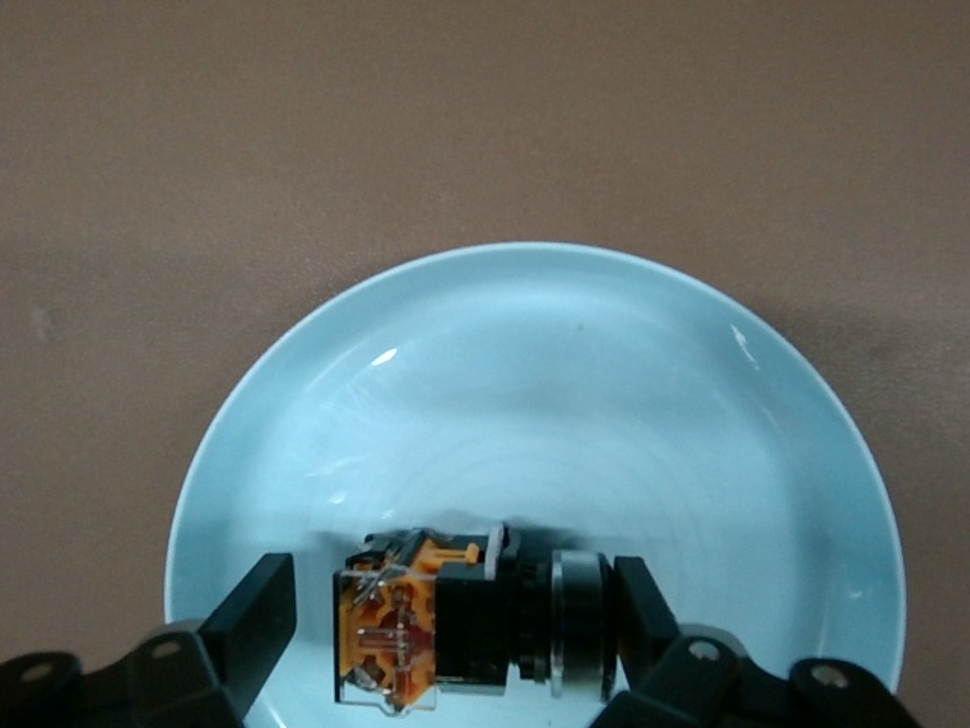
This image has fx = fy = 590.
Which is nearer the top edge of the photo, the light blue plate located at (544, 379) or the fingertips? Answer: the light blue plate located at (544, 379)
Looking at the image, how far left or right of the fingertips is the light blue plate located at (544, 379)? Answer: right: 25 millimetres
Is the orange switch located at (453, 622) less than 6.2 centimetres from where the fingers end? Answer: yes
